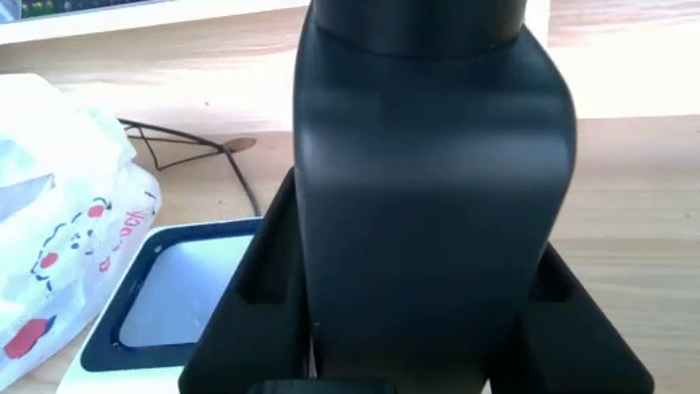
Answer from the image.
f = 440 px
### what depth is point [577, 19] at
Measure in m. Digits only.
0.40

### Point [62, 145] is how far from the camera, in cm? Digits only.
41

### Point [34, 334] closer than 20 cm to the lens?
no

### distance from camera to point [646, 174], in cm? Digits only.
37

